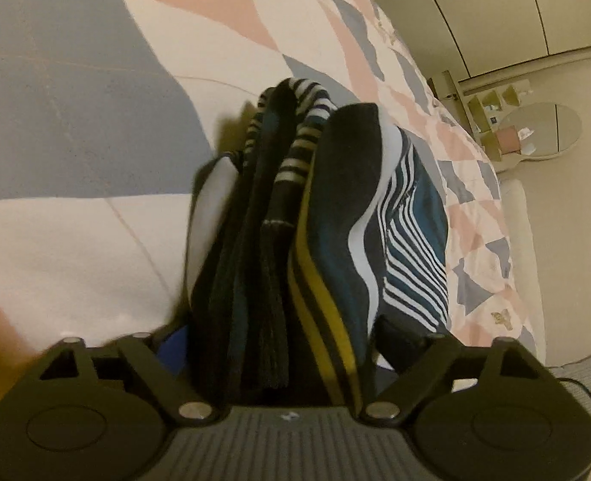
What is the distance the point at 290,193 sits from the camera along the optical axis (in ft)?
0.349

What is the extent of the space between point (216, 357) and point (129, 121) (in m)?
0.094

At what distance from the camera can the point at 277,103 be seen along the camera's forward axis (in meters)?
0.132

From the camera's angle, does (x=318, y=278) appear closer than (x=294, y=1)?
Yes

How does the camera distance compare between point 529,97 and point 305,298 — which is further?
point 529,97

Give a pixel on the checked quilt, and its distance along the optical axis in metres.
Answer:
(60, 110), 0.083 metres

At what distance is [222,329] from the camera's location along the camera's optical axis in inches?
4.03

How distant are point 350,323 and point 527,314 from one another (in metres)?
0.877

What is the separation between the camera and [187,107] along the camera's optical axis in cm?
13.1

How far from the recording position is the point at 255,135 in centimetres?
13.5

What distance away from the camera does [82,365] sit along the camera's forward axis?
6.7cm

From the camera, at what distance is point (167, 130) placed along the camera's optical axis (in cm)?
12.1

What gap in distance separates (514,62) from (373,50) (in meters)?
1.822

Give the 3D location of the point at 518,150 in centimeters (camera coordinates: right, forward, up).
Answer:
(118.2, 133.3, 47.2)

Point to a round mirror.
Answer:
(539, 131)

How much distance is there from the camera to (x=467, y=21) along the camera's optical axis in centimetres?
129.1

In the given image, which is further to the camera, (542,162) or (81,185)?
(542,162)

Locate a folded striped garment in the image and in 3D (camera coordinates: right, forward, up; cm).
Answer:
(338, 234), at (1.3, 9.7, 0.2)

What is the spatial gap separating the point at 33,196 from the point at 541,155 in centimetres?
186.4

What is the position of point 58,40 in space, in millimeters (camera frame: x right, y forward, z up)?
(-92, 79, 78)
